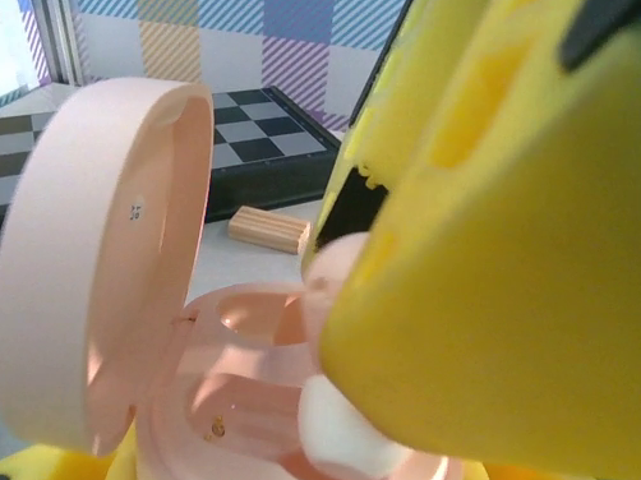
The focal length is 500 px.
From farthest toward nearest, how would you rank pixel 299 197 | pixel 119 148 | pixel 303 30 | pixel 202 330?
pixel 303 30 > pixel 299 197 > pixel 202 330 > pixel 119 148

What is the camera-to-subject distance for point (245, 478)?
6.5 cm

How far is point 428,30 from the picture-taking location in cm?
7.6

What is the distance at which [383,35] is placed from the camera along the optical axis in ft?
1.962

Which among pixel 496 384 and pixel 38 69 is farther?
pixel 38 69

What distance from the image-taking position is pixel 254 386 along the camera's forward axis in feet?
0.249

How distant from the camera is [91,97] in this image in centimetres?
6.6

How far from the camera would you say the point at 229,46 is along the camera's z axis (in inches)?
25.52

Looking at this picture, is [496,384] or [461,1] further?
[461,1]

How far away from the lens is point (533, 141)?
2.9 cm

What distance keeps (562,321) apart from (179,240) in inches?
3.55

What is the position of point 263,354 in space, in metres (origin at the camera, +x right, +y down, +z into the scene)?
(-0.009, 0.018, 0.081)

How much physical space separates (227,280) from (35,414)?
0.306 m

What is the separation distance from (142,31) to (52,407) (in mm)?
706

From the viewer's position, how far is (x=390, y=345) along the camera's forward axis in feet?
0.132

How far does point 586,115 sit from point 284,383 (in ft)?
0.196

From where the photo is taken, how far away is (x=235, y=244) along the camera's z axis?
39.9 cm

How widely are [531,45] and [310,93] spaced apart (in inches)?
25.64

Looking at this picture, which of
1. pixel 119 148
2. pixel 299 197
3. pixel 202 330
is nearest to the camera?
pixel 119 148

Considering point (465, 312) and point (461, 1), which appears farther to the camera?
point (461, 1)

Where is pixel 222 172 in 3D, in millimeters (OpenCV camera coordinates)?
(-80, -55, 407)

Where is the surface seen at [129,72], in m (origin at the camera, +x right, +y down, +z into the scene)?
(-0.274, -0.241, 0.701)

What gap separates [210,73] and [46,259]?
0.672 meters
